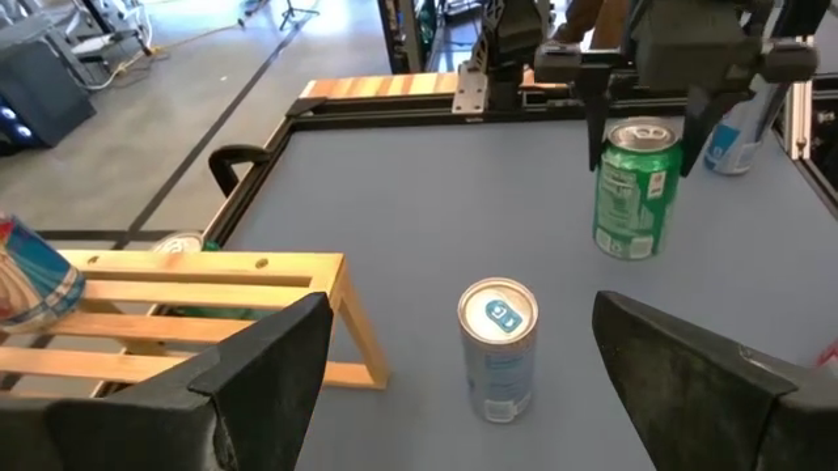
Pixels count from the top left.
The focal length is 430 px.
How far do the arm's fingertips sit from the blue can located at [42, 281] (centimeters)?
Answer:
Around 29.4 cm, I'd say.
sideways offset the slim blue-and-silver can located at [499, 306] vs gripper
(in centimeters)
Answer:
Roughly 4.1 cm right.
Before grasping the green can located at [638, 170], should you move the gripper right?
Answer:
yes
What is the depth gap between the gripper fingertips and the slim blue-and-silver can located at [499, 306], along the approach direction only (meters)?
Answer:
Close to 0.157 m.
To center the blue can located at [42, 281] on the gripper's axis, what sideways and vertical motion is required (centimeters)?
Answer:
You'd move 25.1 cm left and 6.0 cm down.
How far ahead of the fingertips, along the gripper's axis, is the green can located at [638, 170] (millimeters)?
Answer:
That'd be 246 mm.
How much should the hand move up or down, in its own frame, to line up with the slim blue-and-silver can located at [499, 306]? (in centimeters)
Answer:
Shift 8.4 cm down.
